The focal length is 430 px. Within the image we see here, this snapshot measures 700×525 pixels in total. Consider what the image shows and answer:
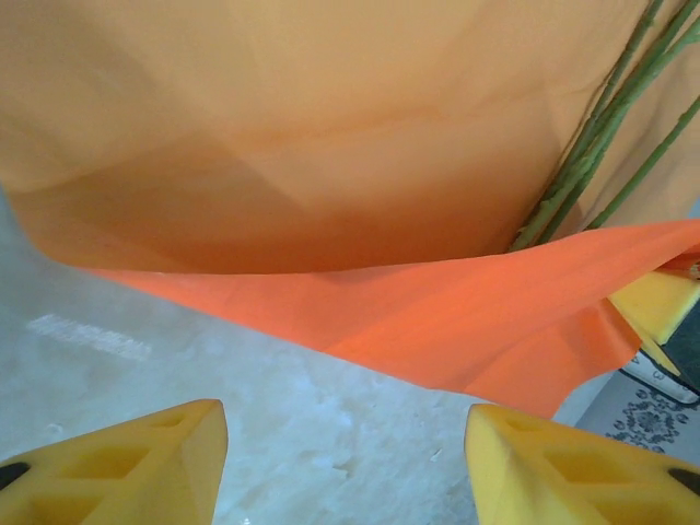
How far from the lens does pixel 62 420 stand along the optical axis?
4.46 inches

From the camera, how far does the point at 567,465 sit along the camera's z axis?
0.07m

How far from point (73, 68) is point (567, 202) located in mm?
233

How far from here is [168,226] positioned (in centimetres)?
10.8

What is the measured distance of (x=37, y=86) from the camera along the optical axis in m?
0.08

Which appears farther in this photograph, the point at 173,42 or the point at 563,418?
the point at 563,418

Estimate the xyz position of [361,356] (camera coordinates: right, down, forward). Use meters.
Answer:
(0.007, 0.035, 0.169)

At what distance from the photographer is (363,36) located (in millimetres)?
117

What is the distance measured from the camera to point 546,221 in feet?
0.75

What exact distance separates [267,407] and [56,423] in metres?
0.07

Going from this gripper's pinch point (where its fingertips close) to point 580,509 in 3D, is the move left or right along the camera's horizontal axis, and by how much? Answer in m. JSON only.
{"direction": "right", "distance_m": 0.030}

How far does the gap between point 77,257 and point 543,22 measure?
0.584ft

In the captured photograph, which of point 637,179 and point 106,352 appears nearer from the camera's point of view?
point 106,352

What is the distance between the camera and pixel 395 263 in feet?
0.57

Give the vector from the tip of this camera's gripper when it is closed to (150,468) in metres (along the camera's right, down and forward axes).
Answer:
(-0.029, -0.004, -0.030)

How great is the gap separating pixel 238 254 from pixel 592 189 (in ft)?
0.78

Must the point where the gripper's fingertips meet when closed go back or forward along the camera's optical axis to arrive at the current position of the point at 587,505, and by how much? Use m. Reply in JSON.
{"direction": "back", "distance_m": 0.038}

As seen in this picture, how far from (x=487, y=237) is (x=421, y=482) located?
20.8cm

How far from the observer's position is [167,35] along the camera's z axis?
0.09 metres

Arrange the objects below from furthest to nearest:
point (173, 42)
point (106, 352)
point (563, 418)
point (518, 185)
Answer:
1. point (563, 418)
2. point (518, 185)
3. point (106, 352)
4. point (173, 42)

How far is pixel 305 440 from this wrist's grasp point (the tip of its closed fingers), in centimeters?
11.0

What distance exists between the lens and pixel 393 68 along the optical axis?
0.13m

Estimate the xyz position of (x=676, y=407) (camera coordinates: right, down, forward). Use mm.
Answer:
(501, 212, 638)

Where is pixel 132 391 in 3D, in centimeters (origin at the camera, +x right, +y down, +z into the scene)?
(-6.0, 3.6, 12.3)

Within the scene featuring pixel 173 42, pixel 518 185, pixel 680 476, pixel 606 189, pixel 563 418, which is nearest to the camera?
pixel 680 476

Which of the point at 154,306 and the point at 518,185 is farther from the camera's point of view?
the point at 518,185
